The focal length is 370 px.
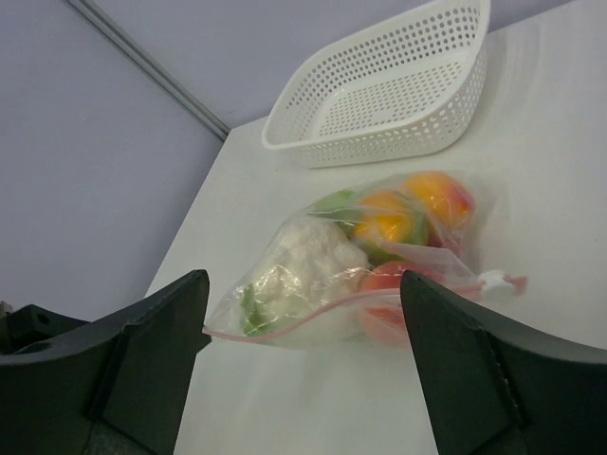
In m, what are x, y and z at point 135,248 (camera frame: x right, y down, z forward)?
(-0.380, 0.038, 0.815)

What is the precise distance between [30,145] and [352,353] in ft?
2.256

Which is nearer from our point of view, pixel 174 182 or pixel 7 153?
pixel 7 153

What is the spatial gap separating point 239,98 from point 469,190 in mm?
615

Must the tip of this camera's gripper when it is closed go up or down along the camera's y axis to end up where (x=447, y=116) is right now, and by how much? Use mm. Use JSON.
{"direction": "up", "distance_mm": 154}

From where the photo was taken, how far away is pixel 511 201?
388 millimetres

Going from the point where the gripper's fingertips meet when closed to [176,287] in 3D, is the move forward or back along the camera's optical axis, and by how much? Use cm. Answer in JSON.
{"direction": "back", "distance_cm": 2.7}

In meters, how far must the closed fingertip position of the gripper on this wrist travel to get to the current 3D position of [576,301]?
0.277

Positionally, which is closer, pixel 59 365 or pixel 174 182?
pixel 59 365

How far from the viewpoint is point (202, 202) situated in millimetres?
845

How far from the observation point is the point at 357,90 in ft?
2.229

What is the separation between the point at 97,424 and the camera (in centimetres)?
7.2

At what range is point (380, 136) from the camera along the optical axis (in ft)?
1.535

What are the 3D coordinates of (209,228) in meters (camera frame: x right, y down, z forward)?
(-0.201, -0.006, 0.760)

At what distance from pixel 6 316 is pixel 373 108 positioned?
560mm

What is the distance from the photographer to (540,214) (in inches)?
14.27

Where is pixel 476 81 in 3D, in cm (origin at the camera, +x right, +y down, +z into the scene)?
(20.4, -18.1, 44.3)

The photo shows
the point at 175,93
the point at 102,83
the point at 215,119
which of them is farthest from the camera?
the point at 215,119

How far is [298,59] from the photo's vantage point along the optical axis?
0.713 meters

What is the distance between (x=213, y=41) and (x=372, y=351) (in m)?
0.660

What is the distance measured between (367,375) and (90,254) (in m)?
0.628

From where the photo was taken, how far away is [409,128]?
438mm

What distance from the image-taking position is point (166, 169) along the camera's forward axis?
87.8 centimetres

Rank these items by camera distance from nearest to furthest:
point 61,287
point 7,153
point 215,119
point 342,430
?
point 342,430 → point 7,153 → point 61,287 → point 215,119

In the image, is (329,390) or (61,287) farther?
(61,287)

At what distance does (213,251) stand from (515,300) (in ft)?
1.701

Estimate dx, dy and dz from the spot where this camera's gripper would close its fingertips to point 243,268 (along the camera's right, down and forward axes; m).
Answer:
(-0.104, 0.042, 0.466)
